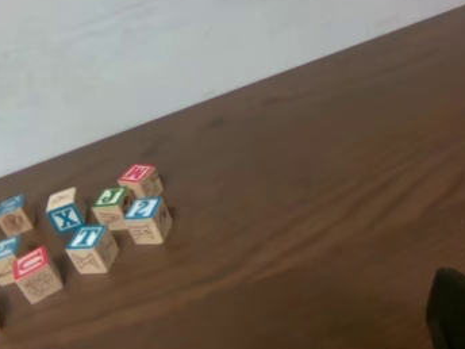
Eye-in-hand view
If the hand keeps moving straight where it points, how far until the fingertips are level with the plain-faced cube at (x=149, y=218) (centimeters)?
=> Still 24.8 centimeters.
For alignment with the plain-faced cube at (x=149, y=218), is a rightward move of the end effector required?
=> No.
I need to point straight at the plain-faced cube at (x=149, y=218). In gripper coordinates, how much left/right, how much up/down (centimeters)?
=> It's 4.3 centimeters left and 13.4 centimeters down in the gripper's frame.
